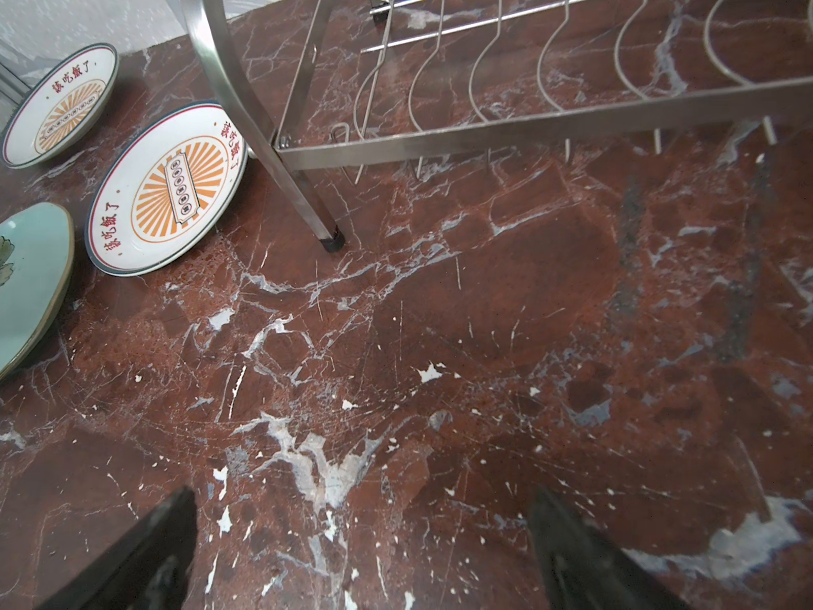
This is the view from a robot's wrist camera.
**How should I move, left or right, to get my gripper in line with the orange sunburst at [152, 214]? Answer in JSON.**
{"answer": "left"}

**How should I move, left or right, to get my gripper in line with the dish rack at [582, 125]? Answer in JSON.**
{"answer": "right"}

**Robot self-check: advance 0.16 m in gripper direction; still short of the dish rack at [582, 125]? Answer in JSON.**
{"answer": false}

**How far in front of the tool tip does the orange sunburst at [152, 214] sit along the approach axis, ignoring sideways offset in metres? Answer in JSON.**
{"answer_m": 0.257}

